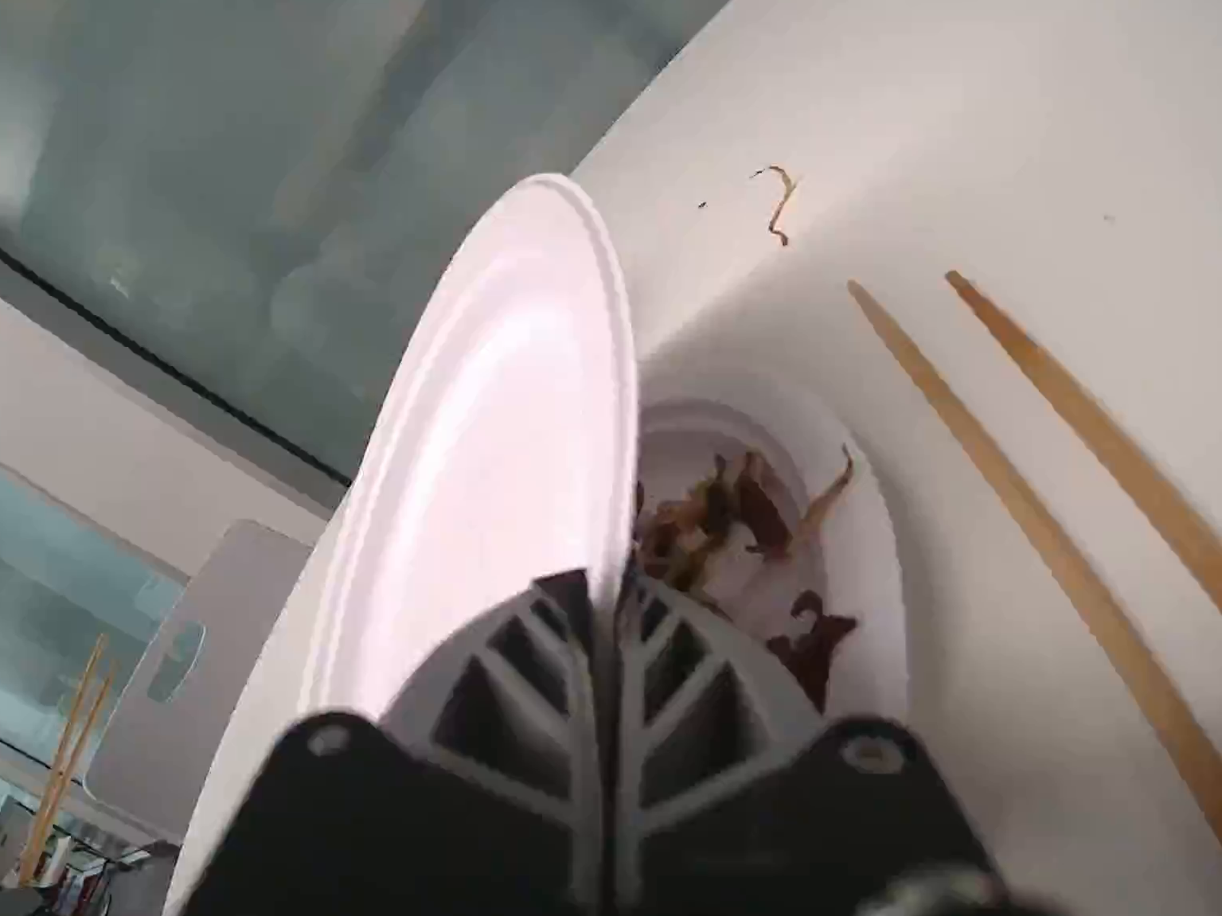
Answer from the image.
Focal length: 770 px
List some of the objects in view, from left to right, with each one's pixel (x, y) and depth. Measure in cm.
1. brown food scrap: [719, 517]; 19.6 cm
2. brown food scrap: [757, 510]; 18.5 cm

